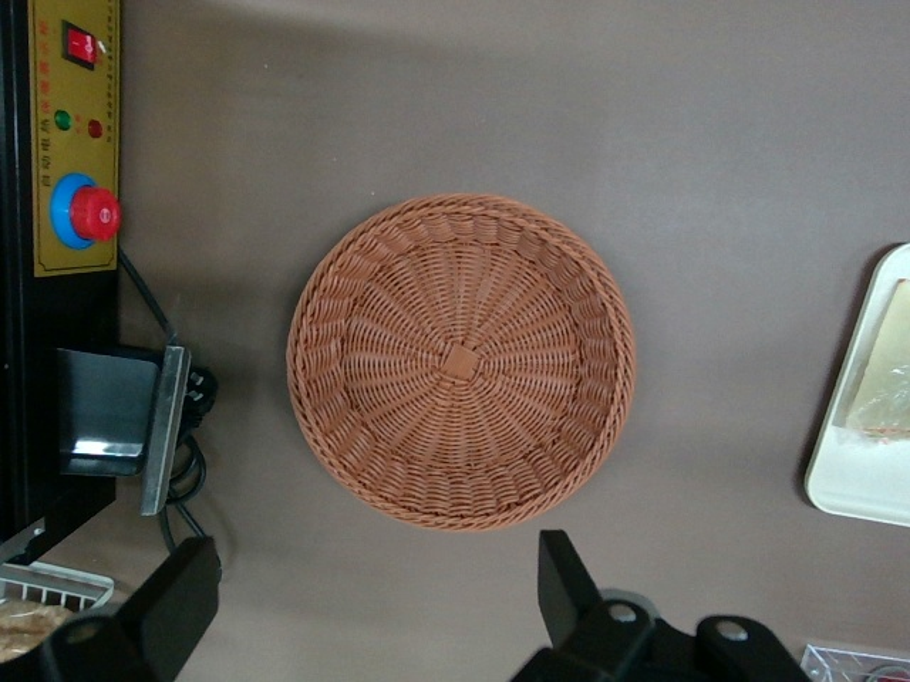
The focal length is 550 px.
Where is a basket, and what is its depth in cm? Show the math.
Pixel: (370, 311)
Edges: (287, 363), (634, 363)
Size in the image = 634 - 287 = 347 px
Real size ~ 29.3 cm
Depth = focal length * real size / size in the image = 550 * 29.3 / 347 = 46.4 cm
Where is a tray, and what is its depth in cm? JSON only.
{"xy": [860, 480], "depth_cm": 53.8}
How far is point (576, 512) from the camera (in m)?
0.551
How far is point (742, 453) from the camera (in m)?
0.537
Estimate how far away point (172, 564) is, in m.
0.125
